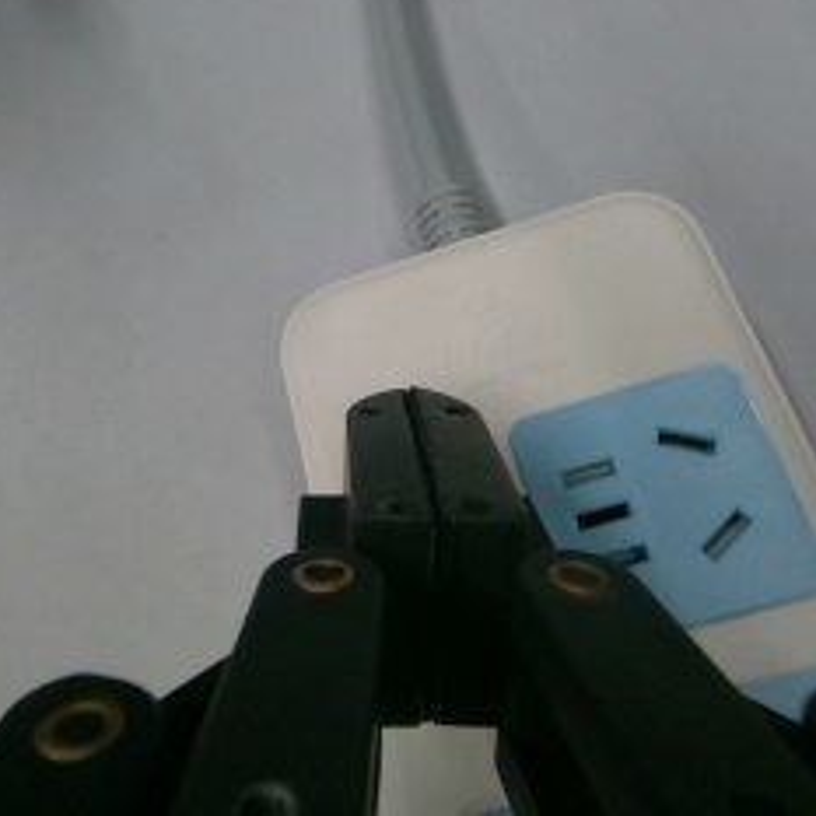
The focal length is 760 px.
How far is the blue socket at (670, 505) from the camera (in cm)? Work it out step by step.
Physical span ≈ 3.3 cm
Edges: (632, 388), (709, 620)
Span in the image = √((709 − 632)² + (620 − 388)²) = 244 px
Depth = focal length × physical span ÷ span in the image = 760 × 3.3 ÷ 244 = 10.3 cm
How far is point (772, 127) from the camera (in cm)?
15.2
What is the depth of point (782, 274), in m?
0.141
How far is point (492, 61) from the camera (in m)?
0.172
